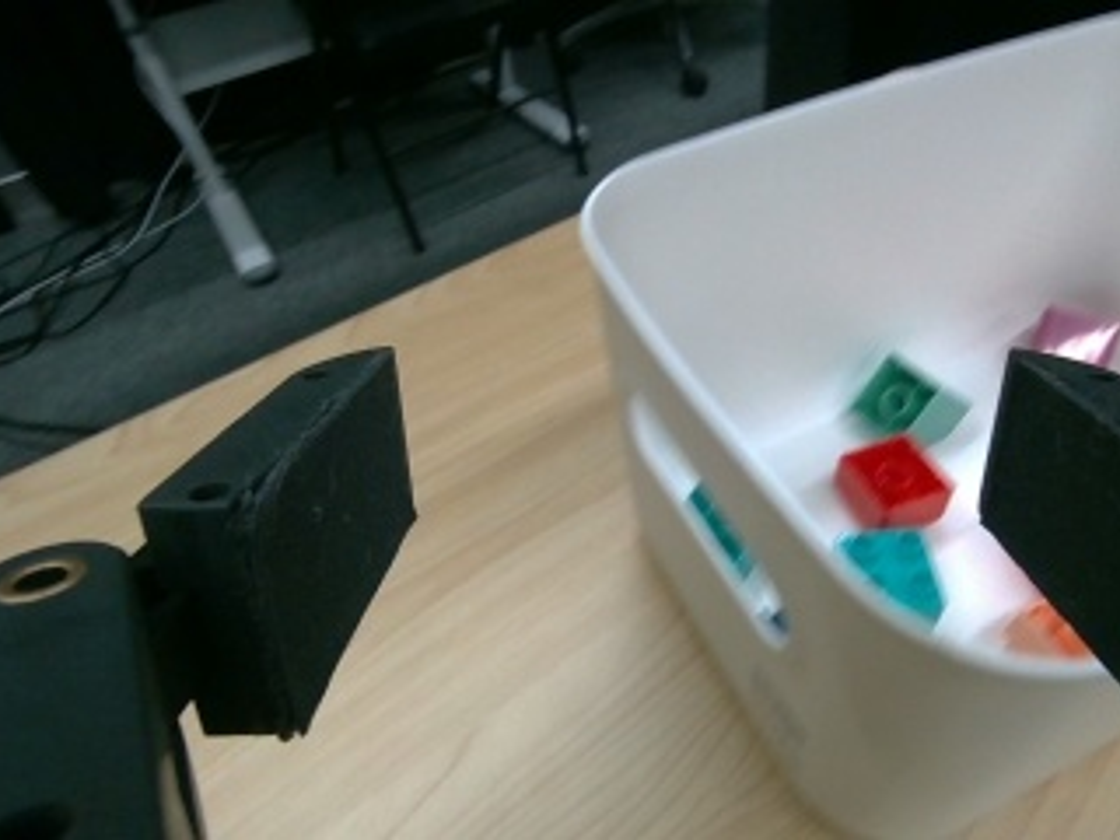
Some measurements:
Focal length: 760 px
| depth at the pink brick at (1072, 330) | 33 cm |
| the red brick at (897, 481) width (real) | 4 cm |
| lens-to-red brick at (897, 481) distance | 29 cm |
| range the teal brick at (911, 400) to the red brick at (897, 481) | 4 cm |
